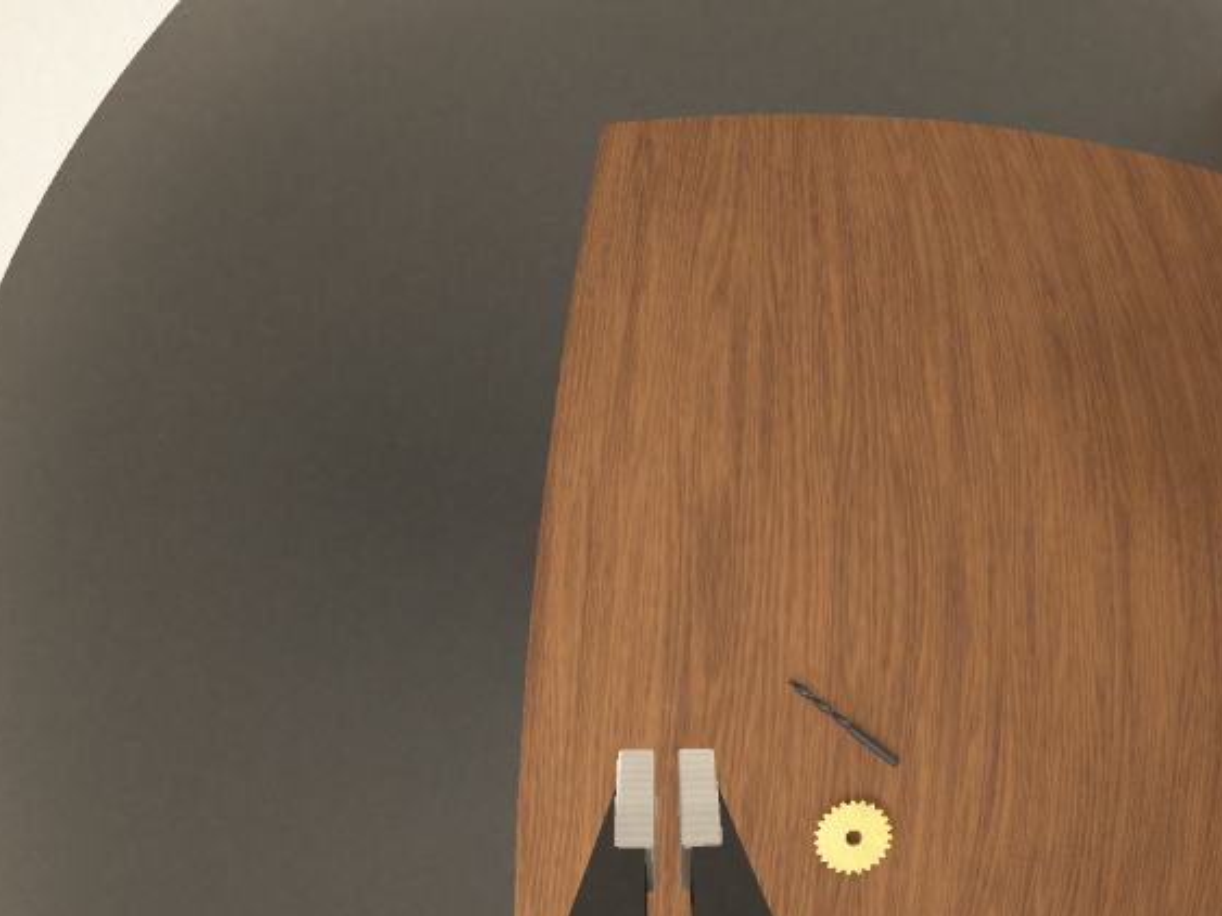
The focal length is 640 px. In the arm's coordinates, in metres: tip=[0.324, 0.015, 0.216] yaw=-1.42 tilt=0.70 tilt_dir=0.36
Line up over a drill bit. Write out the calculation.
Drill bit: pixel (849, 728)
Spot straight below the gripper: (743, 704)
Error right in the image ≈ 0.058 m
Error up in the image ≈ -0.016 m
Image right, in the arm's axes = (cos(yaw), sin(yaw)) = (cos(-1.42), sin(-1.42)) = (0.150, -0.989)
Image up, in the arm's axes = (-sin(yaw), cos(yaw)) = (0.989, 0.150)
Move = error right × image right + error up × image up = 0.058 × (0.150, -0.989) + (-0.016) × (0.989, 0.150) = (-0.007, -0.060) m
Target = tip + move = (0.324, 0.015) + (-0.007, -0.060) = (0.317, -0.045) m
Distance to move = √((-0.007)² + (-0.060)²) = 0.060 m
Lined up before moving (within 0.02 m)? 0.060 ≥ 0.02, so no
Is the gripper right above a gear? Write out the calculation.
Gear: pixel (847, 821)
Spot straight below the gripper: (743, 704)
Error right in the image ≈ 0.056 m
Error up in the image ≈ -0.069 m
Image right, in the arm's axes = (cos(yaw), sin(yaw)) = (cos(-1.42), sin(-1.42)) = (0.150, -0.989)
Image up, in the arm's axes = (-sin(yaw), cos(yaw)) = (0.989, 0.150)
Move = error right × image right + error up × image up = 0.056 × (0.150, -0.989) + (-0.069) × (0.989, 0.150) = (-0.060, -0.066) m
Target = tip + move = (0.324, 0.015) + (-0.060, -0.066) = (0.264, -0.051) m
Distance to move = √((-0.060)² + (-0.066)²) = 0.089 m
Lined up (within 0.02 m)? 0.089 ≥ 0.02, so no
